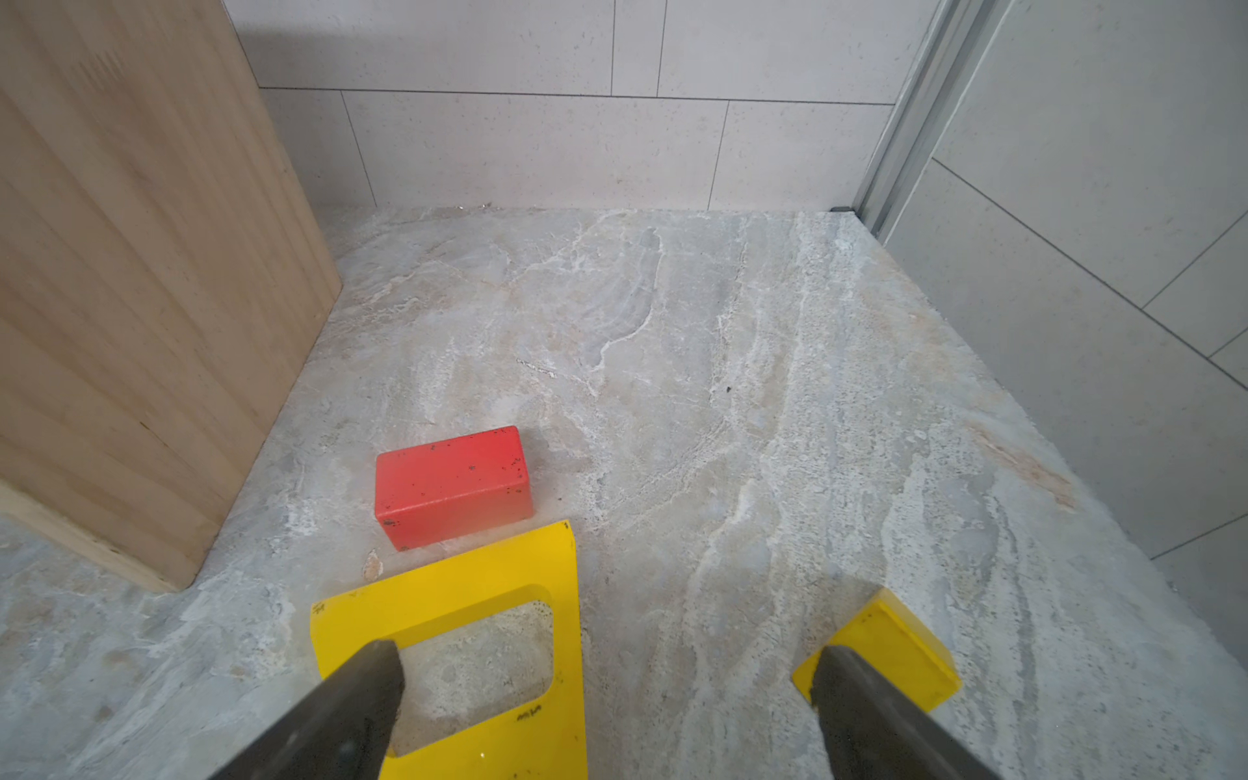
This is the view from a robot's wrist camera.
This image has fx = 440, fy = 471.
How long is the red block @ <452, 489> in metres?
0.059

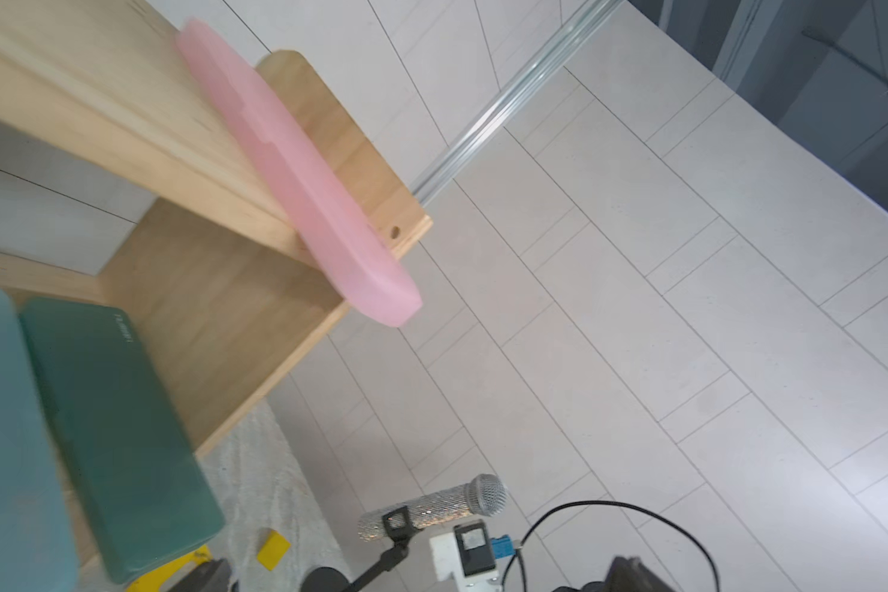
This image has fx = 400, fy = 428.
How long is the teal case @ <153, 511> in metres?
0.201

